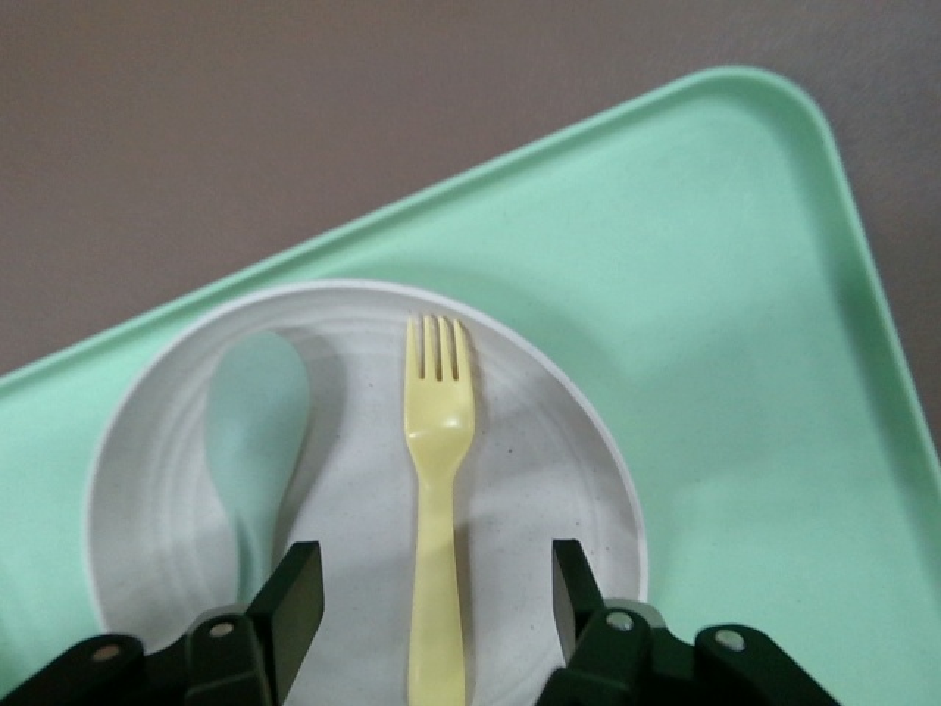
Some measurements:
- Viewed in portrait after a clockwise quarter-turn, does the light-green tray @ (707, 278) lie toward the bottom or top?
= bottom
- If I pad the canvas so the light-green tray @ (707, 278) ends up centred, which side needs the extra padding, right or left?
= right
